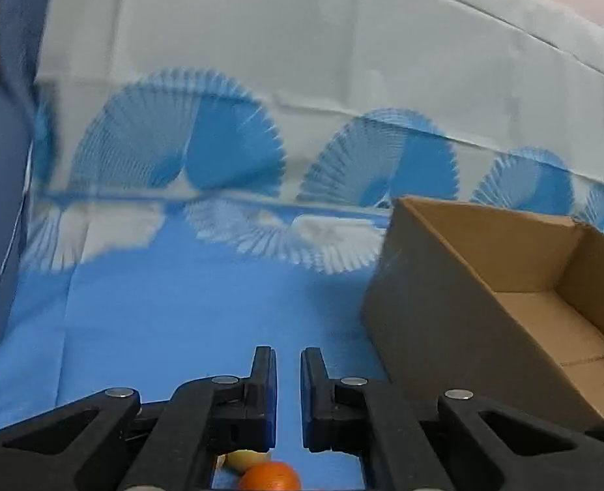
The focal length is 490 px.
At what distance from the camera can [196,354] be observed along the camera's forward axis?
0.397m

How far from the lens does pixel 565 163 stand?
0.836 m

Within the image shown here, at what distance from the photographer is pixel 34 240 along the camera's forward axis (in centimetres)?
50.4

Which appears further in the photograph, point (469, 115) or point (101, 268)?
point (469, 115)

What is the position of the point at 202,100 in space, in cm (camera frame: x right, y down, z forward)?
(-12.3, -18.2, 57.9)

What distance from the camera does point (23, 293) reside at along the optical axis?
1.362ft

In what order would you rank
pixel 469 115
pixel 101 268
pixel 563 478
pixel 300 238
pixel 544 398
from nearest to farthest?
1. pixel 563 478
2. pixel 544 398
3. pixel 101 268
4. pixel 300 238
5. pixel 469 115

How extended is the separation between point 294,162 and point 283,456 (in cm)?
41.6

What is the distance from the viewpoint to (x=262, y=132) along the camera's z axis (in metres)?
0.621

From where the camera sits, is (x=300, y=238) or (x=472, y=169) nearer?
(x=300, y=238)

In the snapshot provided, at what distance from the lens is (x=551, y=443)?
7.1 centimetres

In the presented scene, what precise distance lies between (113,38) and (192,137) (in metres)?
0.162

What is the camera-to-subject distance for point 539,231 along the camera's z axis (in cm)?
51.0

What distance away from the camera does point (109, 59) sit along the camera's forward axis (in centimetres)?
51.4

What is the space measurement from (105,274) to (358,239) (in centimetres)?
33.0

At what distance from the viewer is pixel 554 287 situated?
1.870 ft

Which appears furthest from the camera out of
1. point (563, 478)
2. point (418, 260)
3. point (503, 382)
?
point (418, 260)

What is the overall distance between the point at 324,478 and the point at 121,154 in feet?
1.435

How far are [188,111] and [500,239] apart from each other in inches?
15.71

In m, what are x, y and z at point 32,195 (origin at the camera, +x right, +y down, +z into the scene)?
(-0.332, -0.061, 0.532)

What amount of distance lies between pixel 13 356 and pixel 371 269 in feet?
1.359

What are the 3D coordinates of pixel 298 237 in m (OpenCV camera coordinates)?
(-0.005, -0.011, 0.618)

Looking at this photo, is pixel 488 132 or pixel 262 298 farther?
pixel 488 132
